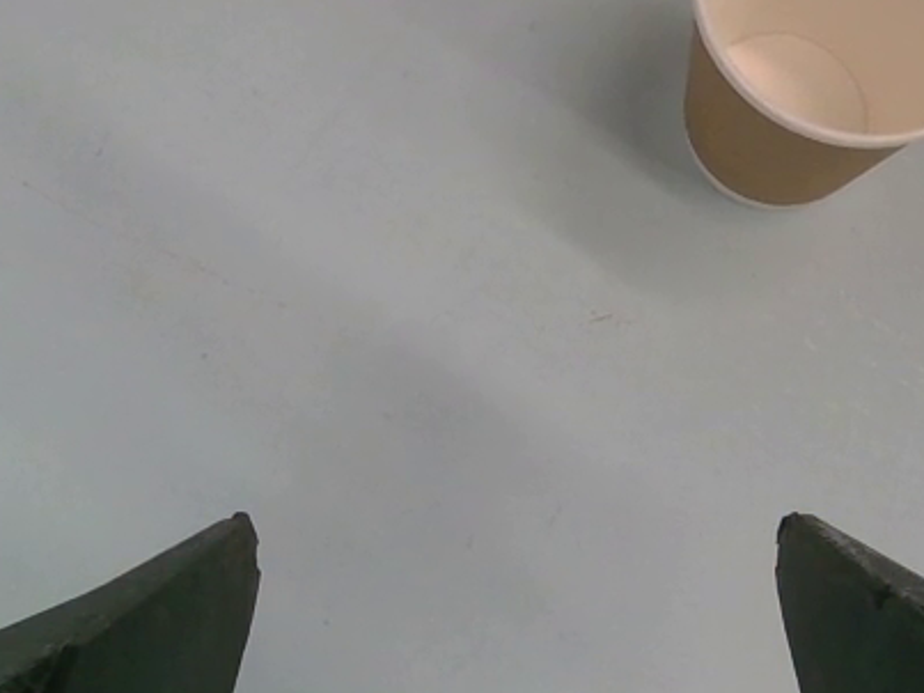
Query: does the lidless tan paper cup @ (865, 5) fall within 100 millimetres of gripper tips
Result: No
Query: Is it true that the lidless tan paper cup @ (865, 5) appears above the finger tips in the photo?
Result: Yes
